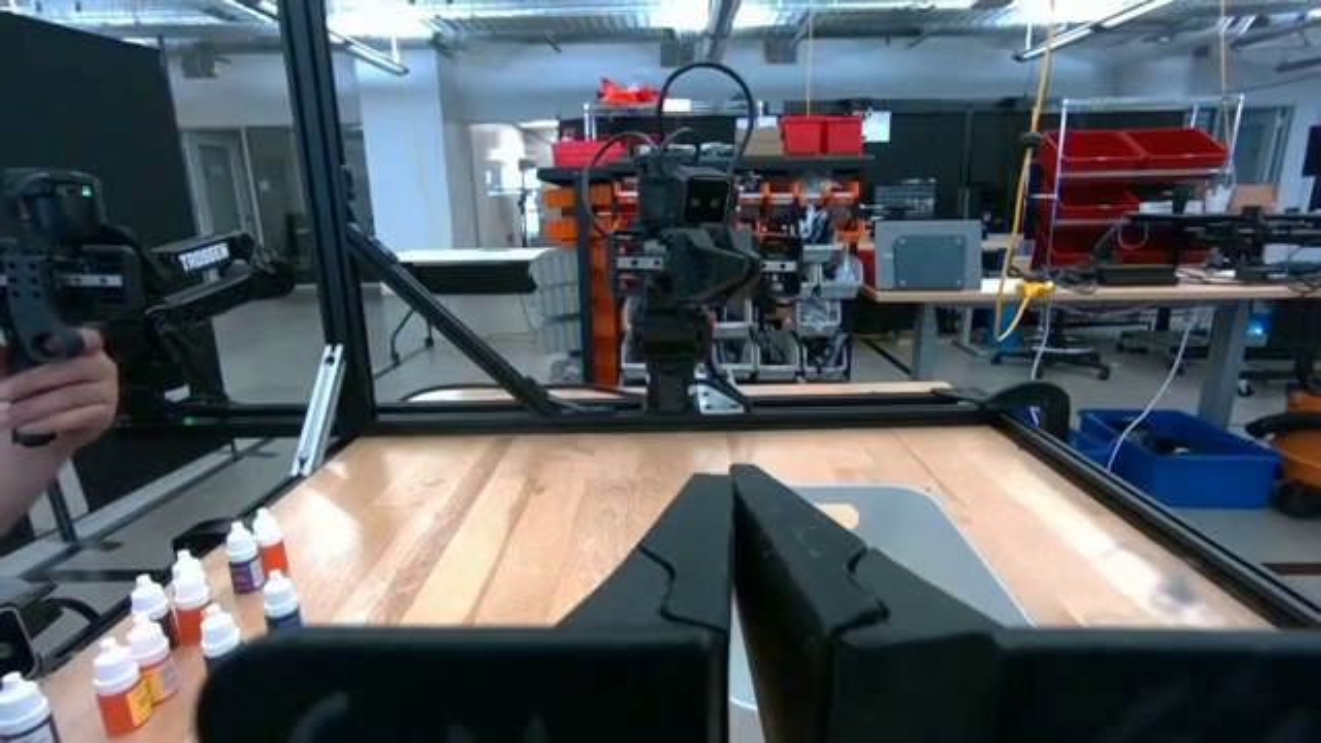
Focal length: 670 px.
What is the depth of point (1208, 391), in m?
2.653
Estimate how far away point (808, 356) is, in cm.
236.2
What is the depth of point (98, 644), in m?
0.406
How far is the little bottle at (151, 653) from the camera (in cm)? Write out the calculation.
True size: about 5.1 cm
Opposite edges: (134, 614), (171, 697)
Apparent size = sqrt((171 - 134)^2 + (697 - 614)^2) = 91 px
Depth = focal length * true size / apparent size = 670 * 5.1 / 91 = 37.5 cm
